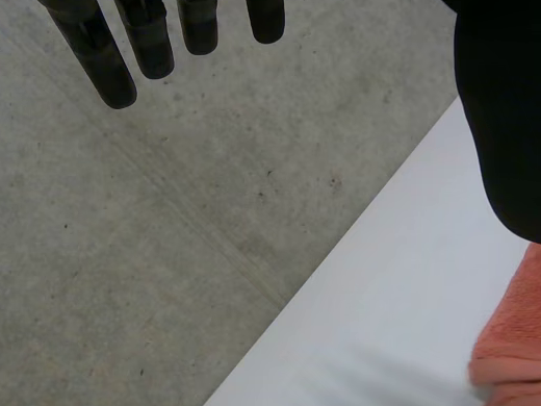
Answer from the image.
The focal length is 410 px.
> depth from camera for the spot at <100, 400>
The spot at <100, 400> has a depth from the camera of 55.6 cm.
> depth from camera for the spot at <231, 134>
The spot at <231, 134> has a depth from the camera of 65.8 cm.
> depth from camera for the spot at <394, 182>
The spot at <394, 182> has a depth from the camera of 71.8 cm.
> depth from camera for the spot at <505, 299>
The spot at <505, 299> has a depth from the camera of 31.2 cm.
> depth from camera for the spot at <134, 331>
The spot at <134, 331> has a depth from the camera of 57.9 cm.
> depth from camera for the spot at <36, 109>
The spot at <36, 109> has a depth from the camera of 56.7 cm.
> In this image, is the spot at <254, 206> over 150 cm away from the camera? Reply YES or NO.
NO.
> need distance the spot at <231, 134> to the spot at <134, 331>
The Euclidean distance from the spot at <231, 134> to the spot at <134, 331> measures 32.7 cm.
